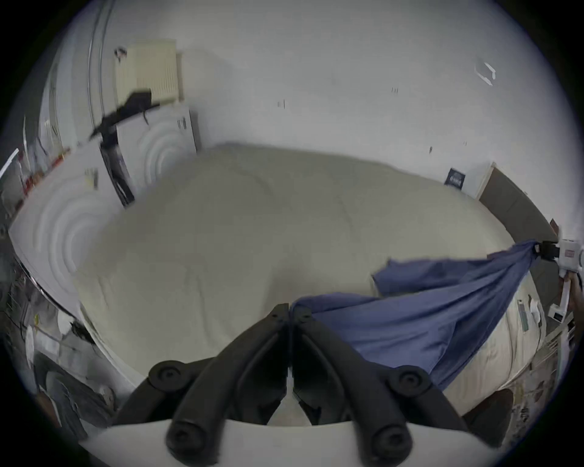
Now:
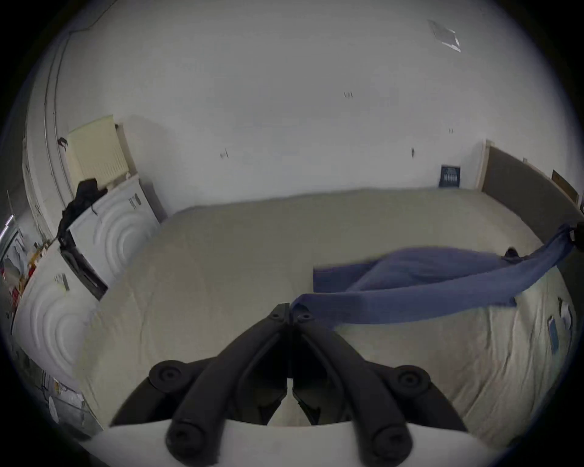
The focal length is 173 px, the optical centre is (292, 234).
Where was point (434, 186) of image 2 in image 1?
[441, 182]
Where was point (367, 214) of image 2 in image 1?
[390, 179]
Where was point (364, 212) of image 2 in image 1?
[388, 177]
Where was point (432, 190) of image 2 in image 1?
[440, 185]
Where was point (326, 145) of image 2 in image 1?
[367, 122]
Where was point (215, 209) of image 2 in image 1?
[262, 147]
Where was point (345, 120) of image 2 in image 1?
[387, 109]
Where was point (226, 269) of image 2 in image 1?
[289, 183]
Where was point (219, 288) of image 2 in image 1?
[285, 193]
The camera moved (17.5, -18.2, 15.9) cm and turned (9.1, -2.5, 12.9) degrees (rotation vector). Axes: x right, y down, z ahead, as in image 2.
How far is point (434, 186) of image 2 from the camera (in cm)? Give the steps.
Match in image 1: (441, 182)
Lens distortion: too large to triangulate
Depth by eye ~ 76.5 cm
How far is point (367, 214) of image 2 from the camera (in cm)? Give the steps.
Match in image 1: (390, 179)
Lens distortion: too large to triangulate
Depth by eye ~ 59.4 cm
